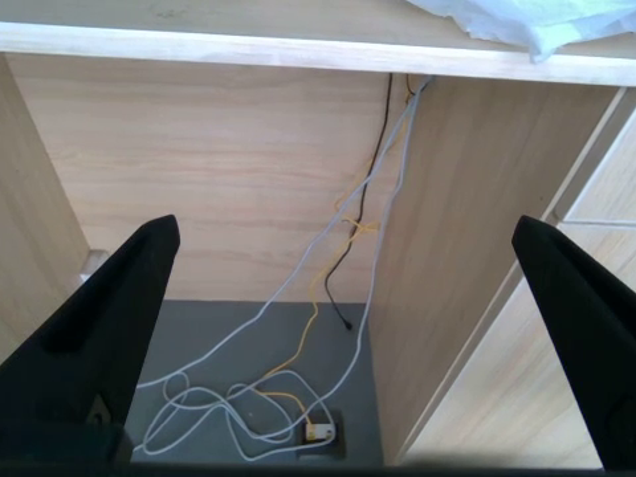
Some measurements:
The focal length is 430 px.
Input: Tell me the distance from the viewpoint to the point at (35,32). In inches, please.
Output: Roughly 10.4 inches.
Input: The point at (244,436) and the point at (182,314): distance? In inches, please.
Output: Best guess: 14.5 inches.
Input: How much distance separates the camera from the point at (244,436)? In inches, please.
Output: 39.8 inches from the camera.
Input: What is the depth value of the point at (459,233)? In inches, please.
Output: The point at (459,233) sits about 24.1 inches away.
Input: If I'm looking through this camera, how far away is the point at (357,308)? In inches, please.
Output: Approximately 48.6 inches.
